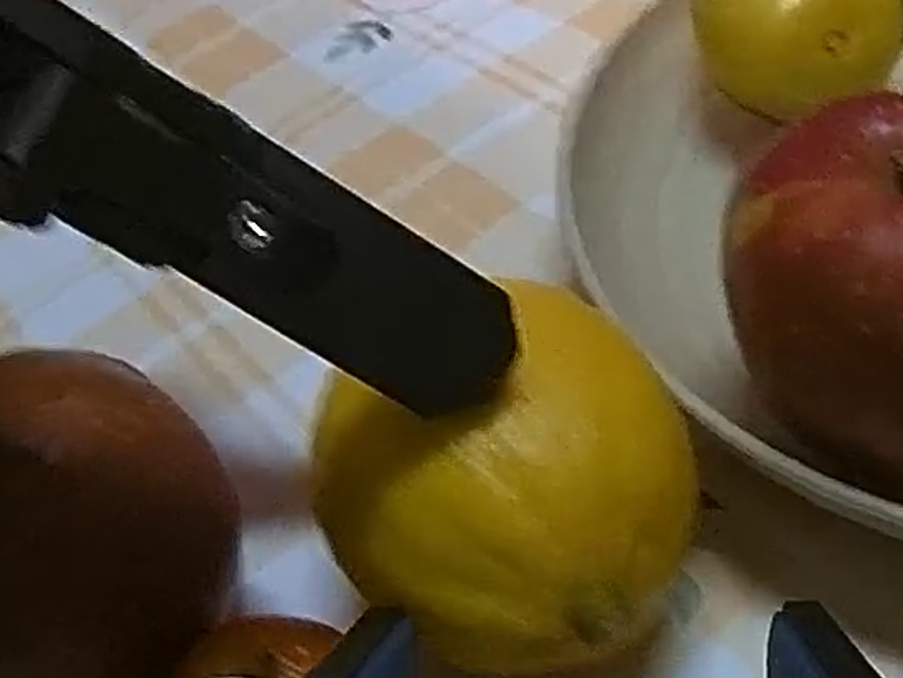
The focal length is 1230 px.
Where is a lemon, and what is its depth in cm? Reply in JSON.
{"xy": [524, 525], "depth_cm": 15.5}
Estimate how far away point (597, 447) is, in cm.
15.9
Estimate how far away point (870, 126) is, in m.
0.180
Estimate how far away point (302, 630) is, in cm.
17.3
